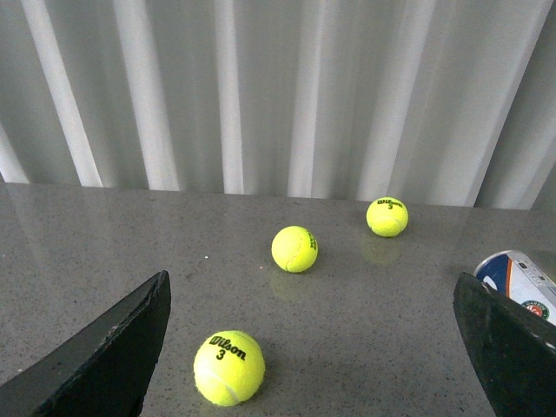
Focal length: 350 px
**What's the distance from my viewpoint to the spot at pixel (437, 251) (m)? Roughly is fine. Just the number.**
0.58

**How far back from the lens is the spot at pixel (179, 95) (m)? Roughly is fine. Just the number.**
0.61

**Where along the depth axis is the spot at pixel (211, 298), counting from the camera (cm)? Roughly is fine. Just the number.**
46

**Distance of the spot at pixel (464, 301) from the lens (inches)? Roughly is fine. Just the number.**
4

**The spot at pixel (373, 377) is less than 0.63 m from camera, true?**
yes

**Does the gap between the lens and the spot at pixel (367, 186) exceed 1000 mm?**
no

